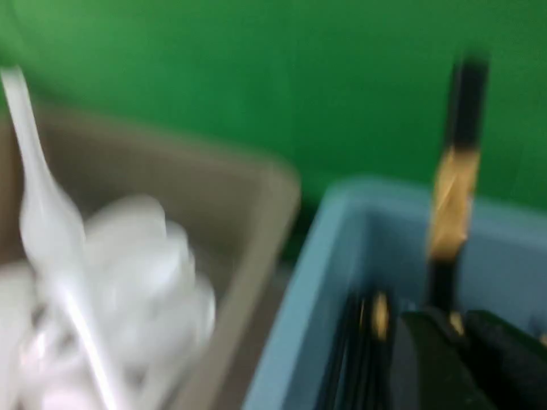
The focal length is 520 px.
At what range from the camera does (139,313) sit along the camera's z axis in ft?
0.994

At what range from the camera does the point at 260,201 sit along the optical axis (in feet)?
1.091

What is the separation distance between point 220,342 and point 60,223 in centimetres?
16.9

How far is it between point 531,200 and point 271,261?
16.7cm

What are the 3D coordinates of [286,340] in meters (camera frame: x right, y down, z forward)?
(0.006, 0.063, 0.240)

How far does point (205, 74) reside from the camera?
1.061ft

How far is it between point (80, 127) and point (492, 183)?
278 millimetres

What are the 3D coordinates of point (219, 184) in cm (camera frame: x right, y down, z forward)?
(-3.6, -1.4, 34.4)

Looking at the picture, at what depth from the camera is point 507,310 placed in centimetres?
32.3

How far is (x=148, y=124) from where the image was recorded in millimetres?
365

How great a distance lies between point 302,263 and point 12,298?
0.554ft

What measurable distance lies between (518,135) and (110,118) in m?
0.265

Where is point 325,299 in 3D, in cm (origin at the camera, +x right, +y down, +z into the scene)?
(2.8, 5.2, 28.4)

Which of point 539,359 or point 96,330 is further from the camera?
point 96,330

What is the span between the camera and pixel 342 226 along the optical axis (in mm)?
306

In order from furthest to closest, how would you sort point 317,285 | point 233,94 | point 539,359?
point 233,94 > point 317,285 > point 539,359

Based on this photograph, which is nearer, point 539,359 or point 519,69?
point 539,359

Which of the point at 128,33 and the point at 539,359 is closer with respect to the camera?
the point at 539,359

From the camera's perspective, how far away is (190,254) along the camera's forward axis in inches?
14.17

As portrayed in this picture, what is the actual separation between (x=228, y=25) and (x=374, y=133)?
10.8 centimetres

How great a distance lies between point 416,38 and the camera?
276 millimetres

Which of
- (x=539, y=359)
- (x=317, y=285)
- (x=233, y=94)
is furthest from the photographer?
(x=233, y=94)

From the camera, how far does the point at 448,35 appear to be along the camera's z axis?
0.271 metres
